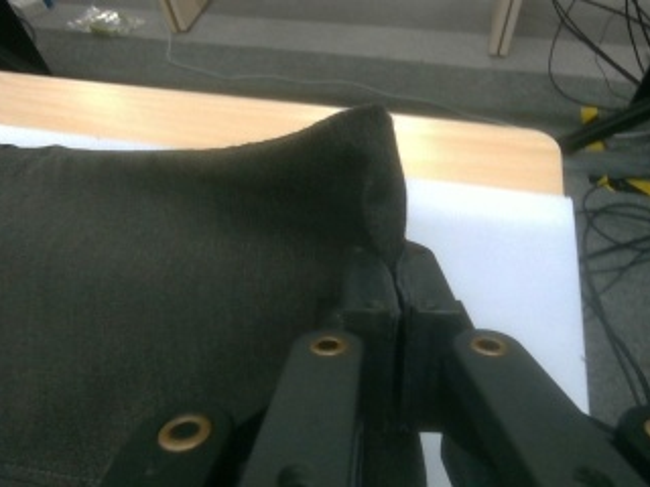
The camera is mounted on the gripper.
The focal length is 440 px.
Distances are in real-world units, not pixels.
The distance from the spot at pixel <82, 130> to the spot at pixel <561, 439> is 497 mm.
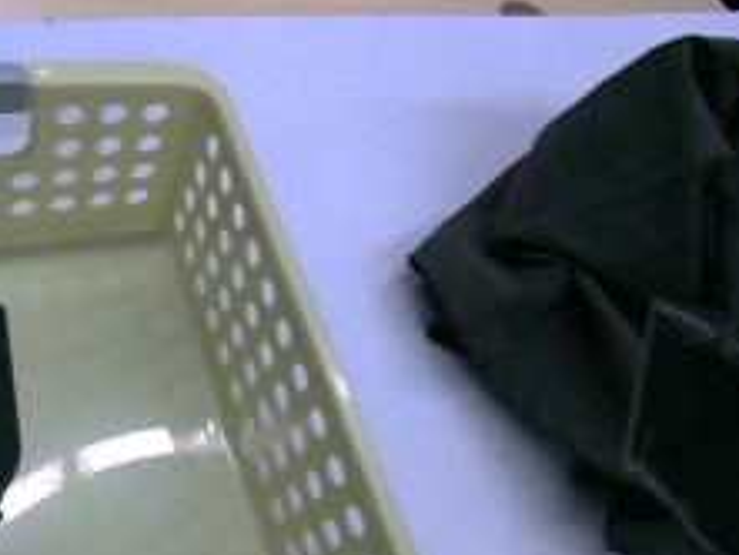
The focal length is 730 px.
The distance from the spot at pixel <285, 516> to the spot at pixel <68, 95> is 158 mm.
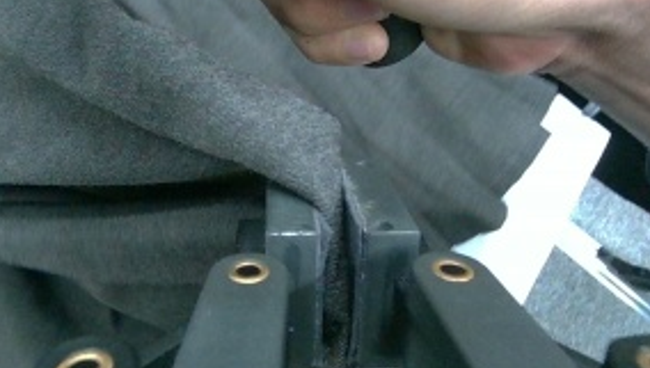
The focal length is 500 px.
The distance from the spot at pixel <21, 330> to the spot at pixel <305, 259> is 172 mm.
